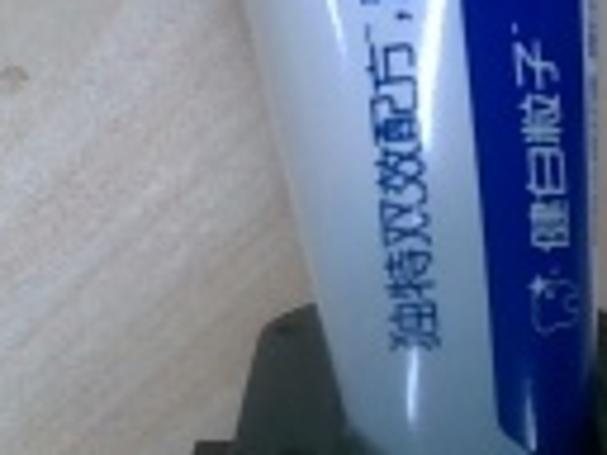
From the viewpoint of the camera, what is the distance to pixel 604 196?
0.130 m

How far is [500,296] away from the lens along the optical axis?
8.0 centimetres

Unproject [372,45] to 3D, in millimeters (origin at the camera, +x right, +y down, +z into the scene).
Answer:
(5, -14, 81)

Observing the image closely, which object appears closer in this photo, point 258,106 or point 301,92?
point 301,92

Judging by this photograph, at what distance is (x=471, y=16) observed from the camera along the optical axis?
79mm

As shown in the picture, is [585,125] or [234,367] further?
[234,367]

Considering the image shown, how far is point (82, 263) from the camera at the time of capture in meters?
0.127

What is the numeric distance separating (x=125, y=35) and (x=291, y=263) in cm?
3.4

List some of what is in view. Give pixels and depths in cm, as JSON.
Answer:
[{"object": "toothpaste tube", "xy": [452, 111], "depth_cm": 8.0}]

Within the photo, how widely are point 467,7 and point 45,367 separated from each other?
7.3cm

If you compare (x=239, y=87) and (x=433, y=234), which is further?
(x=239, y=87)

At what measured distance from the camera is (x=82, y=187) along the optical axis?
0.127 metres

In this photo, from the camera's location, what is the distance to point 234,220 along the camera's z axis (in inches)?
5.04

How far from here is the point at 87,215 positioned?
12.7cm

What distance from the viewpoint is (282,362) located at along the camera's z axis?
9.4 centimetres

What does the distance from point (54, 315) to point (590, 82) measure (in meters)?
0.073

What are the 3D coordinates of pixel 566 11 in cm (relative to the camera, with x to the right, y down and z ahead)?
(2.0, -1.6, 8.0)
